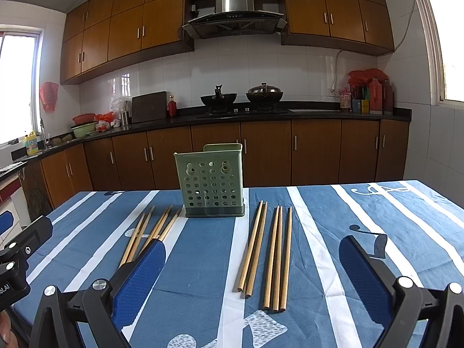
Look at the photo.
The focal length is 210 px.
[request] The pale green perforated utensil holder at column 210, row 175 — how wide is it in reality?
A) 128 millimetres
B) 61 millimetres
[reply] A
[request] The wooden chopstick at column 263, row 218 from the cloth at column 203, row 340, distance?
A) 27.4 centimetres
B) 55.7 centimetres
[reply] A
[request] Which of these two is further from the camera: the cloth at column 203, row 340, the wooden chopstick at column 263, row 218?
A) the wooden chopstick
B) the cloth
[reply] A
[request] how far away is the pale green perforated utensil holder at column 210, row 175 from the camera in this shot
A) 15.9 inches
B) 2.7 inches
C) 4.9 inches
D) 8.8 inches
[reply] A
